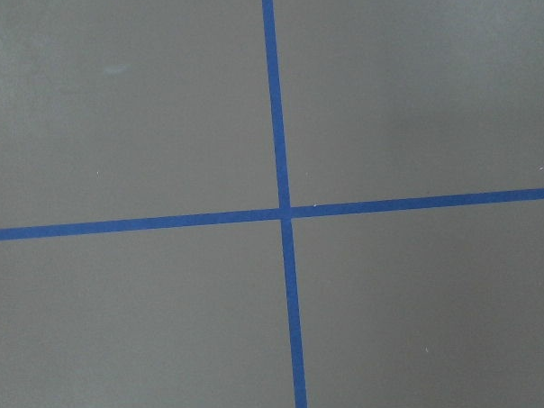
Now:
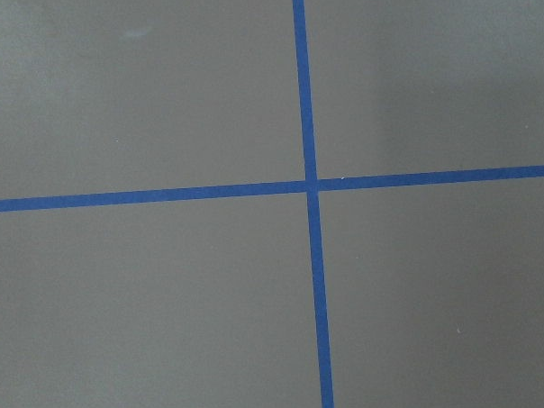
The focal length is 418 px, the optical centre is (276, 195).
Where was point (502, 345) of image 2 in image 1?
[468, 362]
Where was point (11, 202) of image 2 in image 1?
out of view
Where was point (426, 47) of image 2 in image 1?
[392, 79]
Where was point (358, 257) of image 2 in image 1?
[330, 280]
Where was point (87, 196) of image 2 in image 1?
[70, 227]
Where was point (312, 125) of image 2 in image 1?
[284, 155]
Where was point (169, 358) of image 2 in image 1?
[150, 381]
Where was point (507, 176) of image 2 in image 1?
[470, 201]
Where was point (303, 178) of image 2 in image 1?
[276, 206]
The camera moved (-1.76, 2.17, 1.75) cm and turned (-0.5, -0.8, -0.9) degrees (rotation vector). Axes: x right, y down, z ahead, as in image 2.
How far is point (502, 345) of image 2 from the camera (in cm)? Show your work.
Match in image 1: (468, 362)
Lens distortion: small
Without the rotation = (468, 362) rotated by (0.5, 0.8, 0.9) degrees = (472, 362)
Parallax in x = 472 - 502 = -30 px
Pixels from centre = 472 - 276 = 196 px
Depth = (focal length × move right - pixels from centre × move ahead) / parallax = (418 × (-1.76) - 196 × 1.75) / (-30) = (-735.68 - 343) / (-30) = -1078.68 / (-30) = 36.0 cm
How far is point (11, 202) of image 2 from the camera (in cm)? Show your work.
Match in image 1: out of view, so can't triangulate
Estimated depth ≈ 36.2 cm
